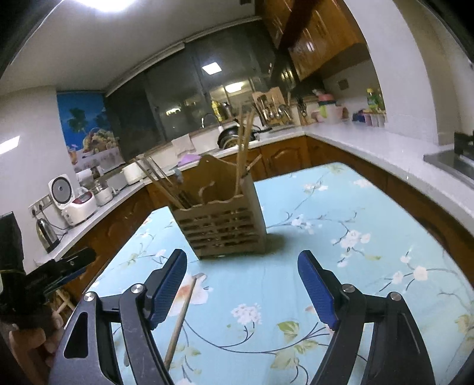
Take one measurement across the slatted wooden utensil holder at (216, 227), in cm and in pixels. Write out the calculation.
Actual span ≈ 17.6 cm
Opposite edges: (212, 157), (222, 255)
Span in the image = √((222 - 212)² + (255 - 157)²) = 99 px
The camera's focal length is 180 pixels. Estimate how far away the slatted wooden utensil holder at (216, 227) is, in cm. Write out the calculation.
Depth = focal length × actual span / span in the image = 180 × 17.6 / 99 = 32.0 cm
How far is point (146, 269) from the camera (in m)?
0.348
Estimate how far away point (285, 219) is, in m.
0.368
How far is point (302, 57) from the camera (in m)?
1.093
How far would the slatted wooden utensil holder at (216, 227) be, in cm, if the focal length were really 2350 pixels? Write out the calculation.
Depth = focal length × actual span / span in the image = 2350 × 17.6 / 99 = 417.8 cm
